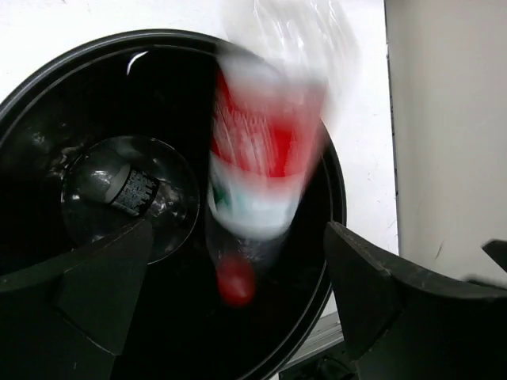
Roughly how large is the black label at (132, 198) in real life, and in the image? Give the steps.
True span ≈ 5.0 cm
Edge pixels: (124, 211), (147, 176)
Apparent span = √((147 − 124)² + (211 − 176)²) = 42 px
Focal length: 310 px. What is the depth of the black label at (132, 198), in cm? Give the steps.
Distance = focal length × true span ÷ apparent span = 310 × 5.0 ÷ 42 = 36.9 cm
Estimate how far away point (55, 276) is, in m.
0.080
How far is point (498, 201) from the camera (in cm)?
57.6
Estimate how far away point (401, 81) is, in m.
0.703
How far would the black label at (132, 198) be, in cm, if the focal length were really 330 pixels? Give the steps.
Distance = focal length × true span ÷ apparent span = 330 × 5.0 ÷ 42 = 39.3 cm
